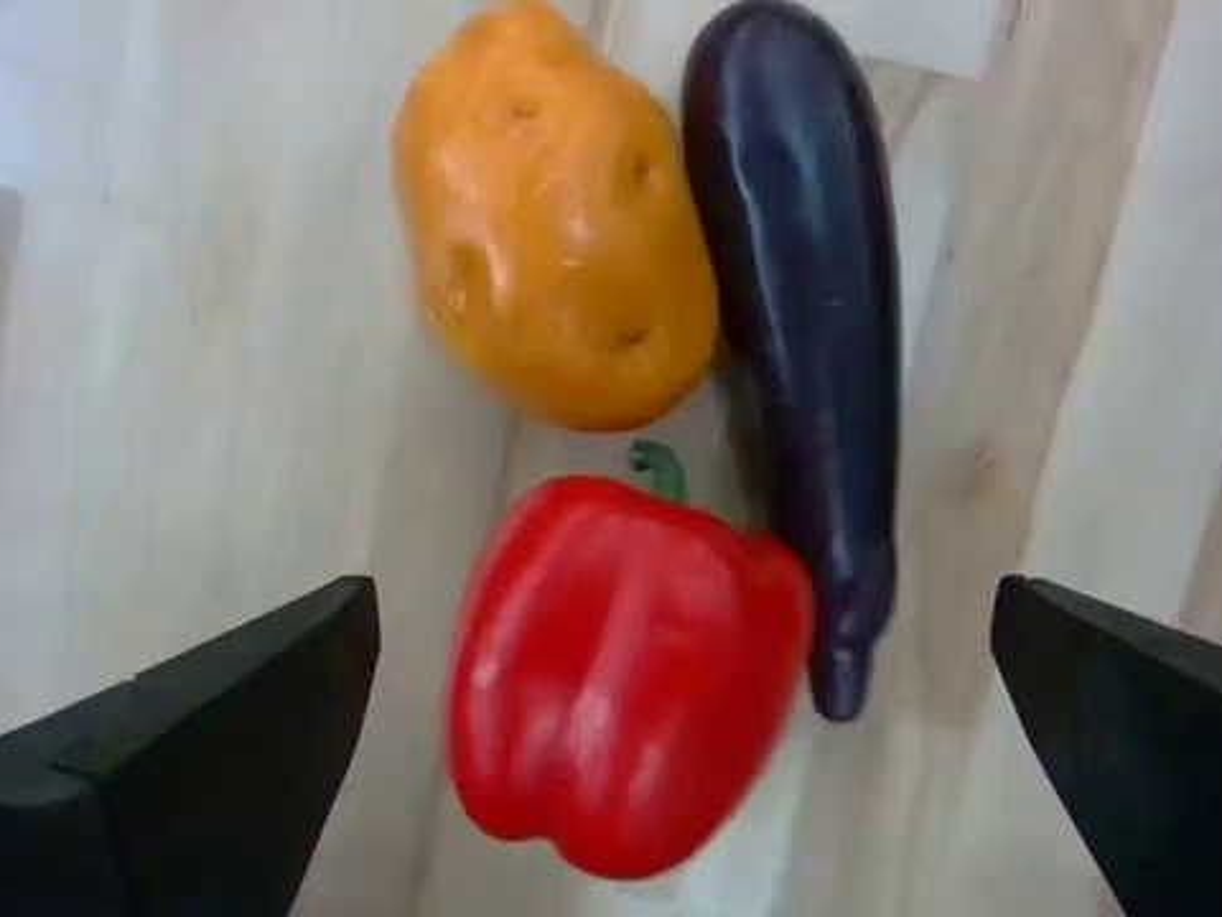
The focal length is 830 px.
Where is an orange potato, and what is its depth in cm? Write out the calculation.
Pixel: (551, 222)
Endpoints: (414, 253), (685, 186)
Size in pixels = √((685 - 414)² + (253 - 186)²) = 279 px
Actual size ≈ 5.8 cm
Distance from the camera = focal length · actual size / size in pixels = 830 · 5.8 / 279 = 17.3 cm
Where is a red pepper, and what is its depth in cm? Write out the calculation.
Pixel: (622, 673)
Endpoints: (553, 846), (683, 506)
Size in pixels = √((683 - 553)² + (846 - 506)²) = 364 px
Actual size ≈ 6.8 cm
Distance from the camera = focal length · actual size / size in pixels = 830 · 6.8 / 364 = 15.5 cm
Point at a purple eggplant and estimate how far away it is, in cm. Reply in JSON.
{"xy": [800, 309], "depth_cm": 17.9}
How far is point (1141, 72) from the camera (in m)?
0.206
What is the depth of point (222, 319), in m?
0.221
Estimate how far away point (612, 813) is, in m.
0.146
